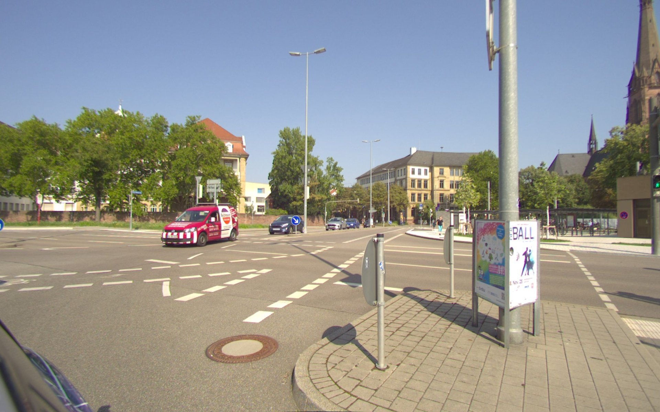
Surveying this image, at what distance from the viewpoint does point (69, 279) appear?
7.67 m

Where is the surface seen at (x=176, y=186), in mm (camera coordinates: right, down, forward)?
(-25378, -2959, 58574)

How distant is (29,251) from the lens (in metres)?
13.6

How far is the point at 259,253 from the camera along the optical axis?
12.8m

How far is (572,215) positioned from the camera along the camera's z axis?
51.0 metres

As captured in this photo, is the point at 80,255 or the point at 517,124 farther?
the point at 80,255

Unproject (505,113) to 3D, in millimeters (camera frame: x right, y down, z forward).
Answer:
(1923, -940, 3645)

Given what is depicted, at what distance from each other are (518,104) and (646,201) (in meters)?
30.3

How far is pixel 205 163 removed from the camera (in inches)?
2316

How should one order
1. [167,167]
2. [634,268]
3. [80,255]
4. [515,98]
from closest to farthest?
[515,98] < [634,268] < [80,255] < [167,167]

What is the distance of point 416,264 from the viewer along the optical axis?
9817mm

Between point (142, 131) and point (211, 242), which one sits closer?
point (211, 242)

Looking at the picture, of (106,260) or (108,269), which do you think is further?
(106,260)

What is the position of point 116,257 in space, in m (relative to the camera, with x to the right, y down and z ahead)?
(-7.09, 1.74, 11.66)

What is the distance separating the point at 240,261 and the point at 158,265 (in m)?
2.29

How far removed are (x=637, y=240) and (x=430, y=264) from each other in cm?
2226

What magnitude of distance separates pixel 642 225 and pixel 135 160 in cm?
6278

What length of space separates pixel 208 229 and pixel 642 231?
99.1 ft

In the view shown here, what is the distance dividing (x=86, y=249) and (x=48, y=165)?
52019 mm

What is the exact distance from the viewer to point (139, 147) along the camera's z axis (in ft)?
204

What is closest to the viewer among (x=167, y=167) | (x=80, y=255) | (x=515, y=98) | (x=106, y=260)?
(x=515, y=98)

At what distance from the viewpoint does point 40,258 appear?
38.0 feet

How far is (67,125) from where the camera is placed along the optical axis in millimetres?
52703
